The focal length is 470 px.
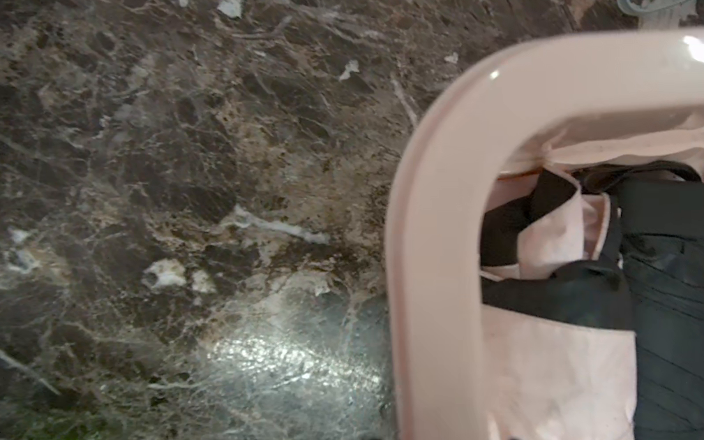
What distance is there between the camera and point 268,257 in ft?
0.712

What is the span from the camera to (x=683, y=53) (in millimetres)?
76

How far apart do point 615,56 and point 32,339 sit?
0.238 metres

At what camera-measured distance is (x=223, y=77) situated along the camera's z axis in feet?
0.697

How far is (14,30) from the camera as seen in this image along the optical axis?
0.701ft

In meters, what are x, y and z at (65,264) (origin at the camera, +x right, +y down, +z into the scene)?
(-0.113, 0.016, 0.220)

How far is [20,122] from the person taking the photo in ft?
0.709

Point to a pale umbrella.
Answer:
(564, 383)

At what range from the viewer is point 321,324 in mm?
219

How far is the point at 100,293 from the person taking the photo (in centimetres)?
22.0

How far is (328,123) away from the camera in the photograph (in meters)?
0.212

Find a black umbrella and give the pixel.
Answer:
(675, 324)

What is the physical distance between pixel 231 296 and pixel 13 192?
93 mm

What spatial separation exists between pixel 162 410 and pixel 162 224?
0.074m

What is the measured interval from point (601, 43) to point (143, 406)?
221 millimetres

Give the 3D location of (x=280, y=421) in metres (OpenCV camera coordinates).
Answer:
(-0.029, 0.083, 0.222)
